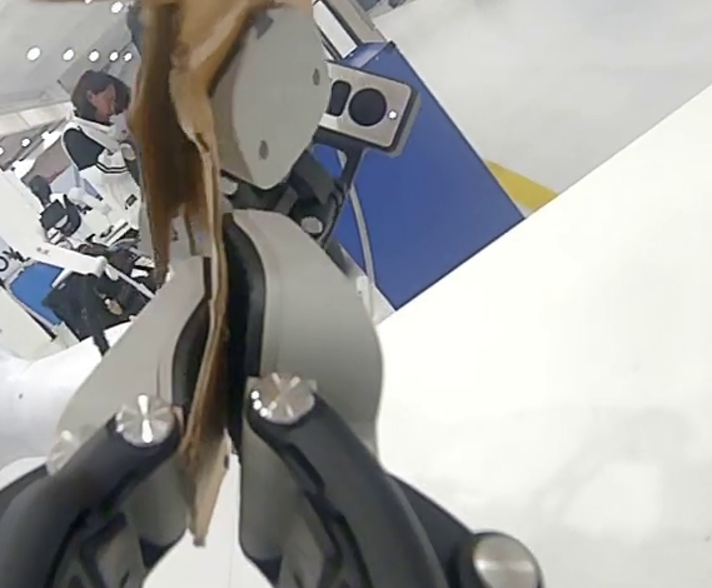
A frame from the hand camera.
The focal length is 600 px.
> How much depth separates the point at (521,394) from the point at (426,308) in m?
0.20 metres
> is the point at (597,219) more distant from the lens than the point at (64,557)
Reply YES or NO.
YES
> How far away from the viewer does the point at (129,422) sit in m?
0.08 metres
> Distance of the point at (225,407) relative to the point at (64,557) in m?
0.05 metres
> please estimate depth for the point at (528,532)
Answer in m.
0.43 metres
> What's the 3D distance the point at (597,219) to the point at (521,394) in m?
0.24 metres
